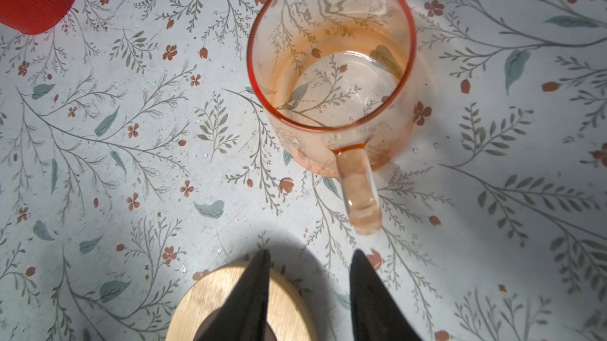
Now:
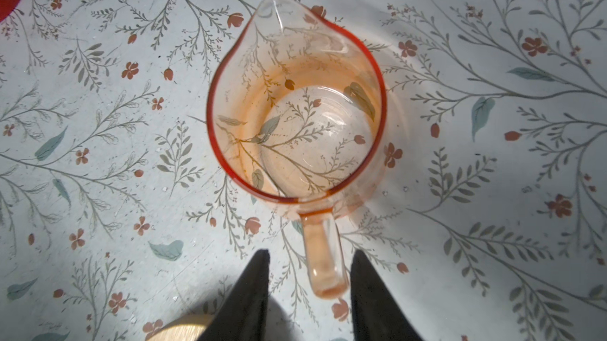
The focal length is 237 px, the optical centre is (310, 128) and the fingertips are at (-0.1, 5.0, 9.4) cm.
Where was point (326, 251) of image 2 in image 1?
[360, 180]
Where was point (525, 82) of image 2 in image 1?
[565, 30]
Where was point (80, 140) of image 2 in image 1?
[131, 116]
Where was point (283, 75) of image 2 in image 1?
[308, 44]
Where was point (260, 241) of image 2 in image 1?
[294, 199]
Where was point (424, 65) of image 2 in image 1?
[451, 23]
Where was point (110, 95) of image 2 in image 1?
[154, 76]
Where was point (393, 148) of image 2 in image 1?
[421, 106]
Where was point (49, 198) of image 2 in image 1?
[108, 168]
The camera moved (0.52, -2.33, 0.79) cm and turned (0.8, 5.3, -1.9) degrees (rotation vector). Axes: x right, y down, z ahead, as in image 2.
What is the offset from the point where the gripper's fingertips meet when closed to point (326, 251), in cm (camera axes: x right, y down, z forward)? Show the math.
Same point in image 1: (360, 180)
Lens distortion: small
Corrected for the turn = (360, 180) rotated by (-0.8, -5.3, 1.9) degrees = (336, 184)
Shift in y = 184 - 251 = -67 px
Pixels from centre = 184 - 128 = 56 px
Depth = (focal length · move down - pixels from centre · move ahead) / shift = (237 · (-2.33) - 56 · 0.79) / (-67) = (-552.21 - 44.24) / (-67) = -596.45 / (-67) = 8.9 cm
Right of the camera ≈ 0.6 cm
Down from the camera ≈ 4.3 cm
Offset = (right, down, depth) - fingertips = (0.6, 4.3, 8.9) - (-0.1, 5.0, 9.4) = (0.7, -0.7, -0.5) cm
Would the fingertips close on that exact spot? yes
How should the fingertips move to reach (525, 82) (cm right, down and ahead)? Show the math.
Same point in image 1: (565, 30)
Lens distortion: small, but non-square pixels can throw off triangulation
Depth ≈ 17.1 cm
Right of the camera ≈ 15.6 cm
Down from the camera ≈ -3.1 cm
Offset = (right, down, depth) - fingertips = (15.6, -3.1, 17.1) - (-0.1, 5.0, 9.4) = (15.7, -8.1, 7.7) cm
Would the fingertips close on that exact spot? no
